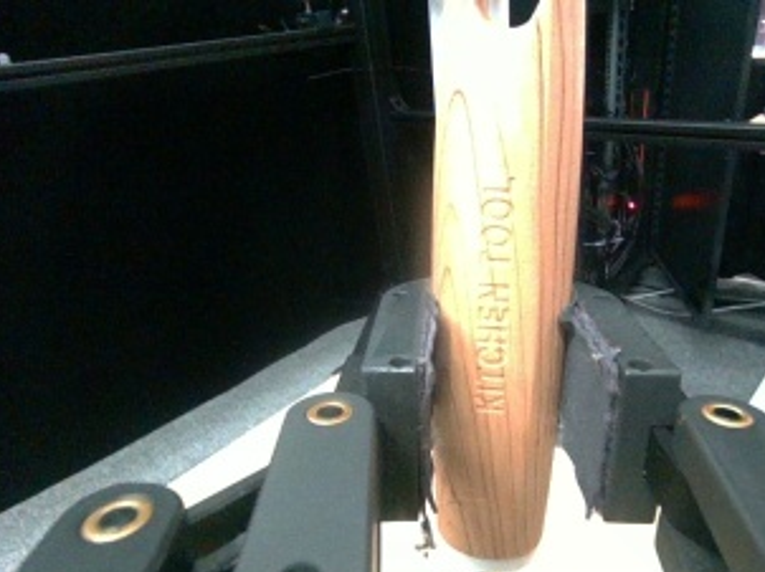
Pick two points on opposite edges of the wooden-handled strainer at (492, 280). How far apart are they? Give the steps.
Actual span ≈ 2.5 cm
Endpoints: (431, 280), (571, 280)
Apparent span = 571 − 431 = 140 px
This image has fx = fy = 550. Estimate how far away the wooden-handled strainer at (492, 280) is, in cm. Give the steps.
Depth = focal length × actual span / apparent span = 550 × 2.5 / 140 = 9.8 cm
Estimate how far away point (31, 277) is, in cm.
116.4
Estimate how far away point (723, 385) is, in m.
1.505
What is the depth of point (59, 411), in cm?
128.8
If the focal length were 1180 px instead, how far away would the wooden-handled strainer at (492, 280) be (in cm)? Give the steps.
Depth = focal length × actual span / apparent span = 1180 × 2.5 / 140 = 21.1 cm
